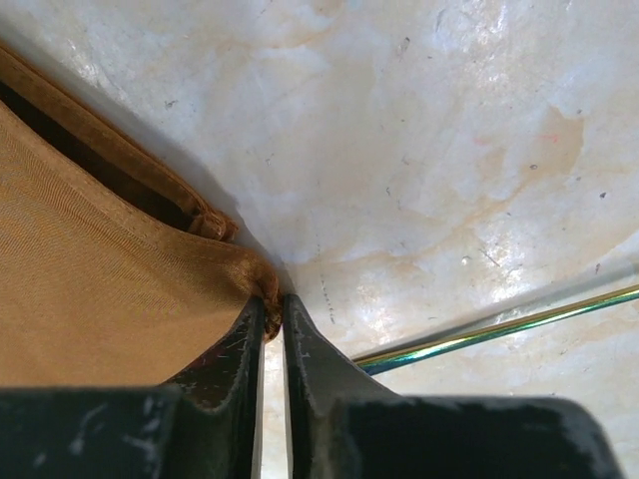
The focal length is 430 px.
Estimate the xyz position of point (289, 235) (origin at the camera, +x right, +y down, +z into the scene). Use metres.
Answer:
(-0.010, -0.001, 0.131)

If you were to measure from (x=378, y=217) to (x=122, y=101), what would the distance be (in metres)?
0.076

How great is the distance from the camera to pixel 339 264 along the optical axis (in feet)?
0.458

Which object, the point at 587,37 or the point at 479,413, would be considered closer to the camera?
the point at 479,413

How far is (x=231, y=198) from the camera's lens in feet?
0.401

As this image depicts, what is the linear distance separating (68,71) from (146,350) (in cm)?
10.1

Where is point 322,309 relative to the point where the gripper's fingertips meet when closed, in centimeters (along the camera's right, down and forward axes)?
(1.6, 0.3, 0.4)

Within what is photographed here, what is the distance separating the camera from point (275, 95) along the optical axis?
105 millimetres

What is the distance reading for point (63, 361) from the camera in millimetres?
161

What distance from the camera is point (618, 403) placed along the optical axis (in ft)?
0.638

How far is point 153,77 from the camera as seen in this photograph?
10.0 cm

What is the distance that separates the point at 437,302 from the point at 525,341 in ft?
0.140

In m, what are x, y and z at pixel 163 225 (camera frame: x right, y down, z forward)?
(-0.045, -0.004, 0.121)

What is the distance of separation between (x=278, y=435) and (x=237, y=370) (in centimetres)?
14.0

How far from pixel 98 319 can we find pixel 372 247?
99mm

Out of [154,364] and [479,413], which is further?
[154,364]

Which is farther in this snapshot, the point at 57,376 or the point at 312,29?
the point at 57,376

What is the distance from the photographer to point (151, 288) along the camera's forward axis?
0.137 m

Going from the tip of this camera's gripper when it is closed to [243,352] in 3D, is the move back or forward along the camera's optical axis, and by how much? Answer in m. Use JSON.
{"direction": "back", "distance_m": 0.058}

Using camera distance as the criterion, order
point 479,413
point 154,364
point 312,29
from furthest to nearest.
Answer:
1. point 154,364
2. point 312,29
3. point 479,413

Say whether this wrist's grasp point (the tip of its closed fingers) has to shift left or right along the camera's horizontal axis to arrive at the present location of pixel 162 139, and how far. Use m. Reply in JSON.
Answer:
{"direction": "left", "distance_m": 0.026}

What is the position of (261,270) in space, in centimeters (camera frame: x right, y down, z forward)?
(-1.9, 1.0, 13.5)

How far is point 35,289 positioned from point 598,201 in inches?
7.00

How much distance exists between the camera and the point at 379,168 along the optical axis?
4.66 inches

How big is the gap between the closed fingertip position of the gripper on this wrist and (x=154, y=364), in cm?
5.8

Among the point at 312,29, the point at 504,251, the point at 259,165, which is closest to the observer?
the point at 312,29

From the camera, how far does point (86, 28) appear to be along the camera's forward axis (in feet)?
0.304
